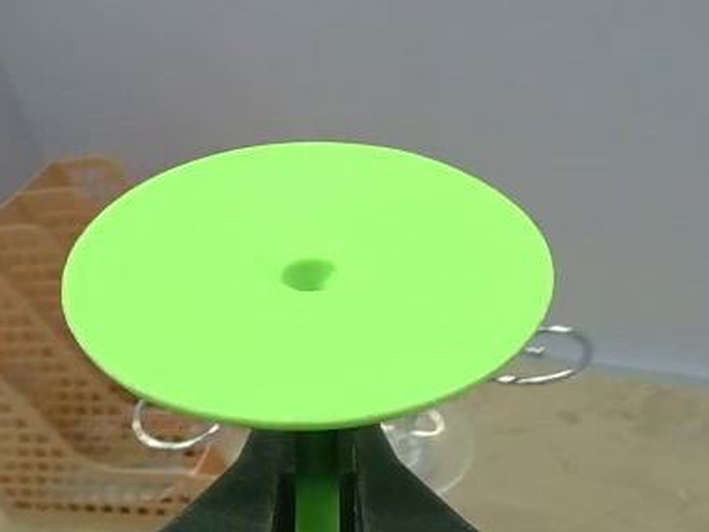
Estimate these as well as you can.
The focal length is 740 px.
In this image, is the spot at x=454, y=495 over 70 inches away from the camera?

no

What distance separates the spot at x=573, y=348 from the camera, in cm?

83.3

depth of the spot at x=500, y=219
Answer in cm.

12.1

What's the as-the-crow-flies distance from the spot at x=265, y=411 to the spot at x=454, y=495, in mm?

649

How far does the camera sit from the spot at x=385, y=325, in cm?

10.2

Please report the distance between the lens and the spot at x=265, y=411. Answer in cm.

8.8

